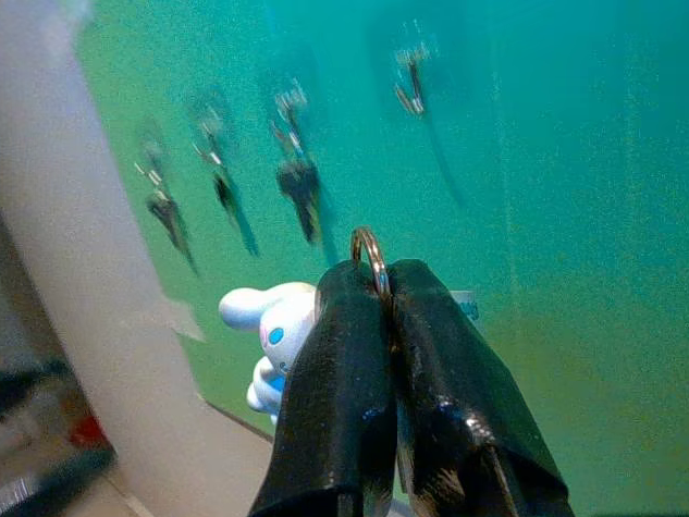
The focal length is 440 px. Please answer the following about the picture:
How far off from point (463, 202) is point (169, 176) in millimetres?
240

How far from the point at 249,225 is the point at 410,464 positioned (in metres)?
0.223

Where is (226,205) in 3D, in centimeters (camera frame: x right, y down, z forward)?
(-7.5, -3.4, 28.1)

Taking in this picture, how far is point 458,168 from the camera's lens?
16.5cm

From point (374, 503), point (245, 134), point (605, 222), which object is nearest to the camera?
point (374, 503)

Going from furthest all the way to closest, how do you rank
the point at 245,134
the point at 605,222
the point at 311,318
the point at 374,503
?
the point at 245,134, the point at 605,222, the point at 311,318, the point at 374,503

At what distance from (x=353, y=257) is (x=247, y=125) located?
155 millimetres

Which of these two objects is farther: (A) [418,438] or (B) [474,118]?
(B) [474,118]

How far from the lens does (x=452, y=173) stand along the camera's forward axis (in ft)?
0.549

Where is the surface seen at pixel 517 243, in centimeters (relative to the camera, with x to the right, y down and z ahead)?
(6.4, -0.6, 16.2)

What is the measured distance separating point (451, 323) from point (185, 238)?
0.313 metres

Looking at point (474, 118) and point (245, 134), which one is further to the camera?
point (245, 134)

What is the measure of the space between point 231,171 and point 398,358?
216mm

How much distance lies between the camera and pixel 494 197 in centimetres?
16.1

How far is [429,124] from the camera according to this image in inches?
6.53

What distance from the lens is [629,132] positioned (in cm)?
12.8

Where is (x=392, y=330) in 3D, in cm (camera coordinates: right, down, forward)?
(0.9, 1.3, 7.9)

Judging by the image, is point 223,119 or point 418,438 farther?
point 223,119

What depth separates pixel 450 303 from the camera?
75mm

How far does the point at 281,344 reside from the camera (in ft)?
0.326

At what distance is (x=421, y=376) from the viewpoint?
6.4 centimetres

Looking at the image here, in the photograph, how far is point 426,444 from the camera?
62mm

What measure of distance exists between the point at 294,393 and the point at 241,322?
6.6cm
